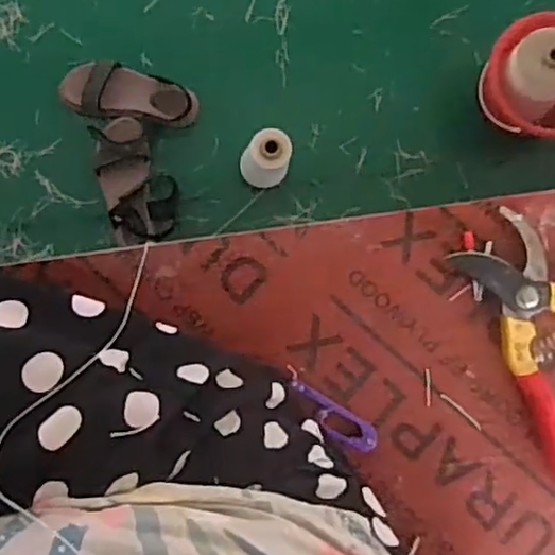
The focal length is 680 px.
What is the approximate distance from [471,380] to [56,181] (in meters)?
0.843

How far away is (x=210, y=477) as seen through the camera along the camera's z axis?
0.341 m

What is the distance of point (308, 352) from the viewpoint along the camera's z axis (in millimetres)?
516

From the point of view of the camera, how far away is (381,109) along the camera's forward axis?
1.195m

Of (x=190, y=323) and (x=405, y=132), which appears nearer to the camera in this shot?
(x=190, y=323)

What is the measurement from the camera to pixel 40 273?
0.501m

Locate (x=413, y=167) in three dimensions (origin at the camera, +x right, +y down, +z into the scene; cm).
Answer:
(22.9, -19.4, 120.6)

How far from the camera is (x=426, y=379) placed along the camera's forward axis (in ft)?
1.705

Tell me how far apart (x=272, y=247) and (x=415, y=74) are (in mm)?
802

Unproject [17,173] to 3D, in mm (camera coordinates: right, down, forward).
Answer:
(-455, -182, 1140)

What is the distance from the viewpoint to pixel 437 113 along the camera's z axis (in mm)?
1215

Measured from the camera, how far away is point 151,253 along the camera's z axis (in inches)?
19.57

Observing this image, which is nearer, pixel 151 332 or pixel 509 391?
pixel 151 332

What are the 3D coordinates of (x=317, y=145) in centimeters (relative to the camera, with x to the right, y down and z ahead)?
(6.7, -23.3, 119.9)

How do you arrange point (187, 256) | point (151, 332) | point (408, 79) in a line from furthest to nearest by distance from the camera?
point (408, 79)
point (187, 256)
point (151, 332)

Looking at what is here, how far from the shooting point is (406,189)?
1.202 metres

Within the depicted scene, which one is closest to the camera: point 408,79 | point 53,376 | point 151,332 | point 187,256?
point 53,376

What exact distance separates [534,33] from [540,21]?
66mm

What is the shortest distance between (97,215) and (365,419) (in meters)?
0.754

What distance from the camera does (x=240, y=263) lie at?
20.02 inches

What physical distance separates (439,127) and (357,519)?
3.161ft

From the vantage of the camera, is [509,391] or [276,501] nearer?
[276,501]

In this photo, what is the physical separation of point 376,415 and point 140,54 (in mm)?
873
